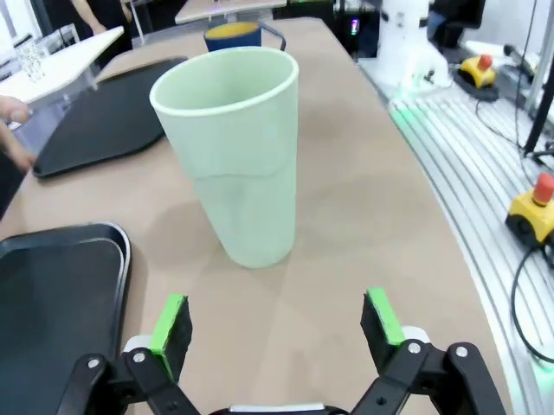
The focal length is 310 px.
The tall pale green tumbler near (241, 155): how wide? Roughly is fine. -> Maybe 0.07 m.
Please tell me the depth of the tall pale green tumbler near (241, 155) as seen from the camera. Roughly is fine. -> It's about 0.16 m away.
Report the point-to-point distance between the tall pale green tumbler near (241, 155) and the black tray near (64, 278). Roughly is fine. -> About 0.25 m, straight-line.
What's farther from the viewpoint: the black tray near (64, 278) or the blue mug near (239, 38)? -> Probably the blue mug.
